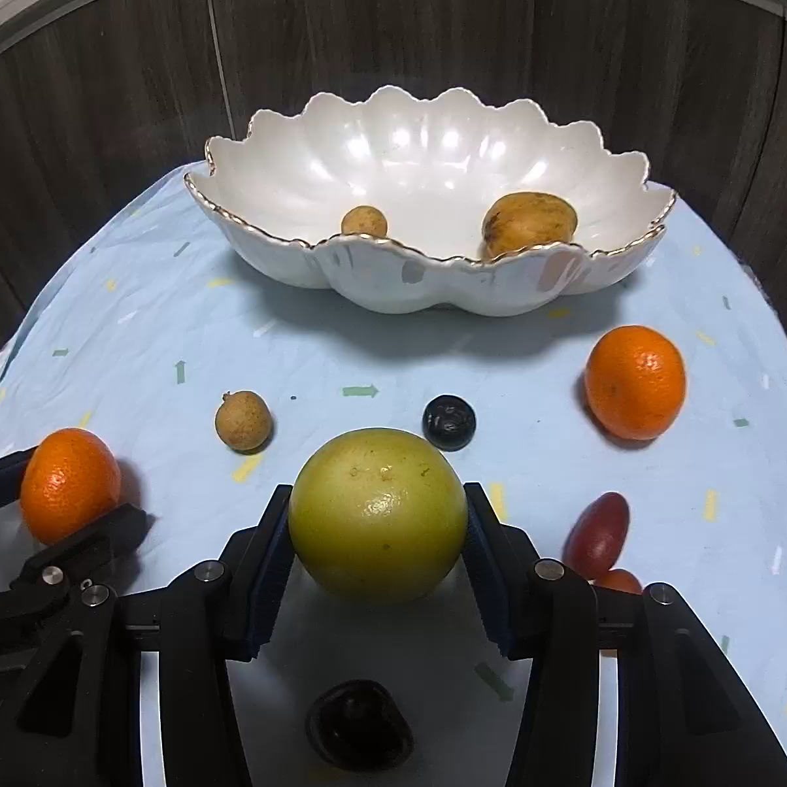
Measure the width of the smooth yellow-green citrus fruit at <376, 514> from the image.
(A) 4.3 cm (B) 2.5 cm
(A)
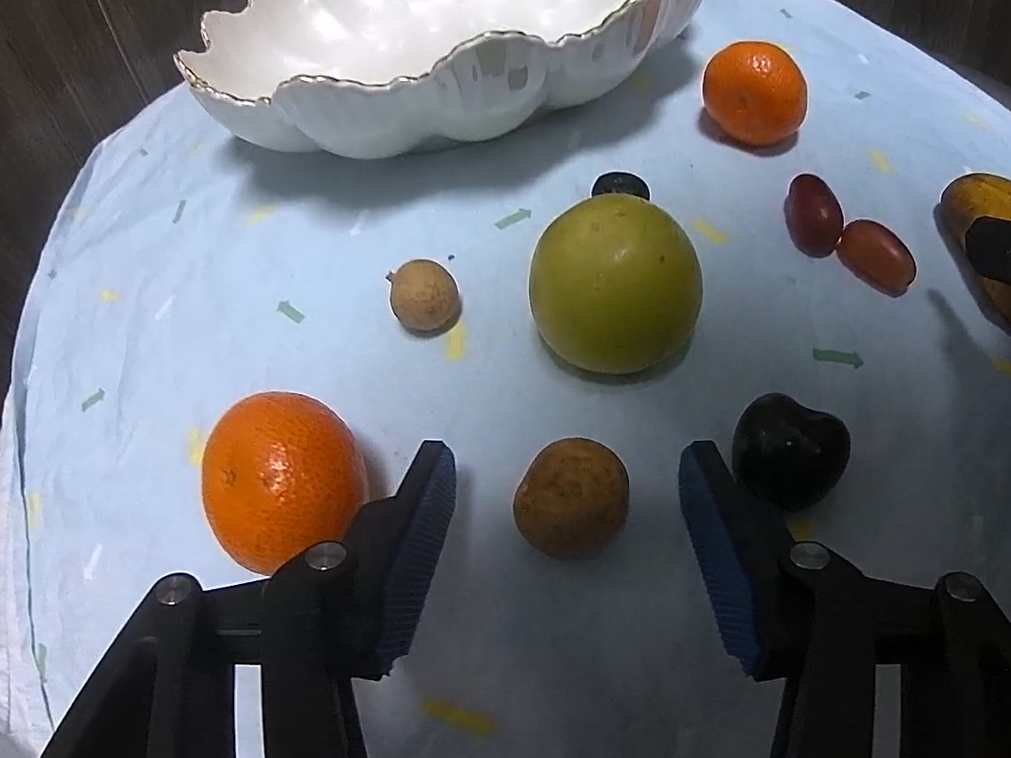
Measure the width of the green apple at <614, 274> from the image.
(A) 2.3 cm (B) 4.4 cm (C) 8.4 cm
(B)
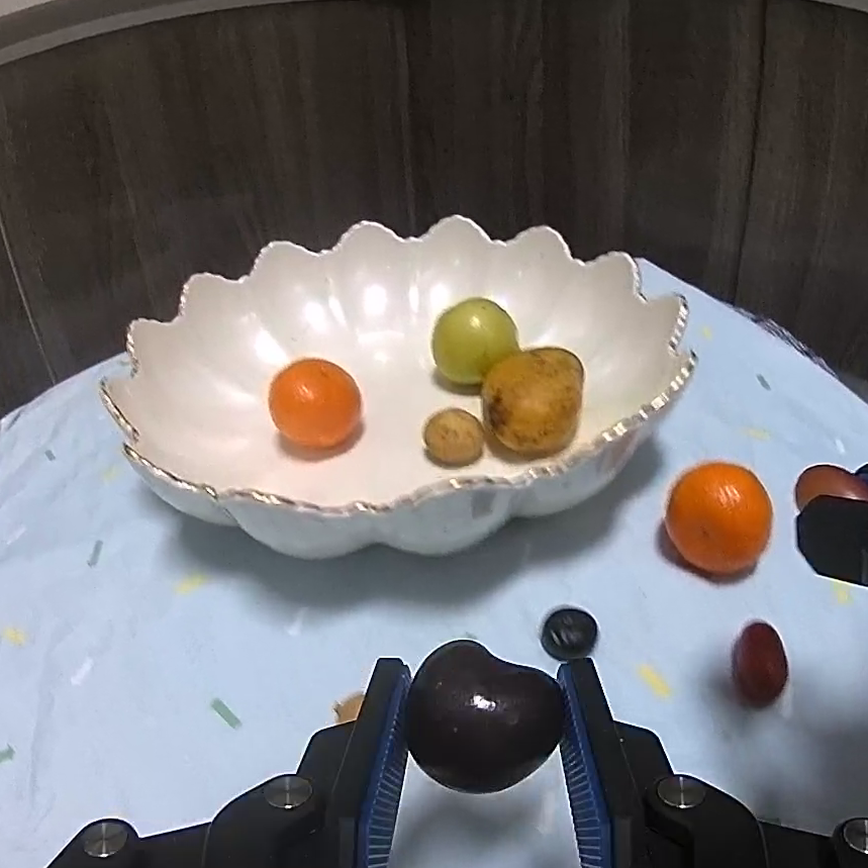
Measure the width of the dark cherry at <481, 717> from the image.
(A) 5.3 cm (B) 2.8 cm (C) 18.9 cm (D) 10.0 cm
(B)
